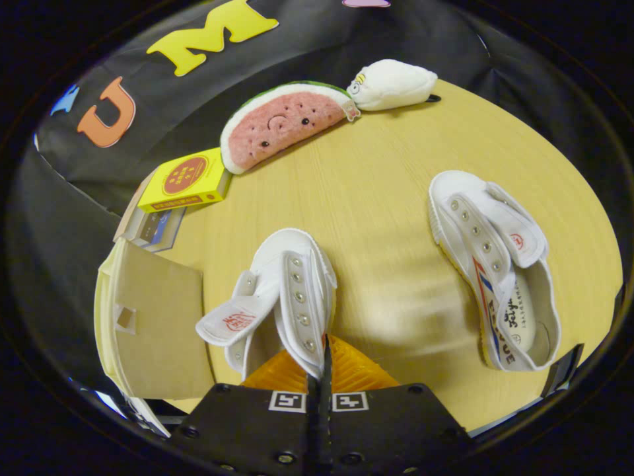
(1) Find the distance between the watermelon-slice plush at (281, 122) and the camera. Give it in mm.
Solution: 333
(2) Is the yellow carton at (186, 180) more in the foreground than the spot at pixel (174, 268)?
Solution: No.
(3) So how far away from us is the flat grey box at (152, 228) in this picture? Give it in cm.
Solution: 44.7
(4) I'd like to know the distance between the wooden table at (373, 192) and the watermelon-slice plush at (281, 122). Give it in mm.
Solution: 233
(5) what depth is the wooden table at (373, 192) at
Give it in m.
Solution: 0.270
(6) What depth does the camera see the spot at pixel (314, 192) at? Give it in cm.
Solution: 31.5
